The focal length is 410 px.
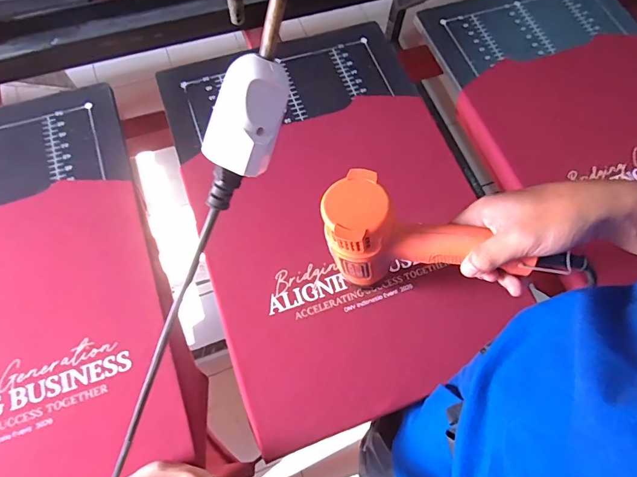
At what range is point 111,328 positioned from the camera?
522 mm

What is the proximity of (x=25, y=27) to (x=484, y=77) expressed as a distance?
0.790 metres

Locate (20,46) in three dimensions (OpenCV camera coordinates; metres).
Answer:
(-0.498, -0.321, 0.676)

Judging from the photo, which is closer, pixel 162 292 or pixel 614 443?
pixel 614 443

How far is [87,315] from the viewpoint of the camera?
1.729 feet

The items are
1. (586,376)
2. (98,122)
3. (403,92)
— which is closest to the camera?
(586,376)

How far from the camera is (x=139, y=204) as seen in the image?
23.02 inches

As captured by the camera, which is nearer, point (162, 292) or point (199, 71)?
point (162, 292)

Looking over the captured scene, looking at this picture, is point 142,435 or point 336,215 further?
point 142,435

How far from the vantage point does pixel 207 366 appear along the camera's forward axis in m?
1.210

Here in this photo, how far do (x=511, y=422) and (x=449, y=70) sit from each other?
1.944 feet

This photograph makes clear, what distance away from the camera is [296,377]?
510 mm

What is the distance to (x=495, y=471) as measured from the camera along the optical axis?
0.323 m

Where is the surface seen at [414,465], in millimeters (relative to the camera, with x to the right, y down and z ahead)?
(111, 261, 478)

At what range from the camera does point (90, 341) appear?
0.513 m

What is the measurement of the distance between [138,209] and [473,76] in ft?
1.962

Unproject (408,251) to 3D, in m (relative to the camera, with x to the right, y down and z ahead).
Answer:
(0.084, 0.012, 0.379)

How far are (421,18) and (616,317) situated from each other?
0.626m

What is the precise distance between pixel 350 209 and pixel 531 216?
0.141 metres

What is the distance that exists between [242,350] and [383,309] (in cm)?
19.0

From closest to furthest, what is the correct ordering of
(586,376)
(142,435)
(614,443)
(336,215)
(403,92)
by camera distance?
(614,443), (586,376), (336,215), (142,435), (403,92)

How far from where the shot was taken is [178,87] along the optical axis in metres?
0.652

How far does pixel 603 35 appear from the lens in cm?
75.3
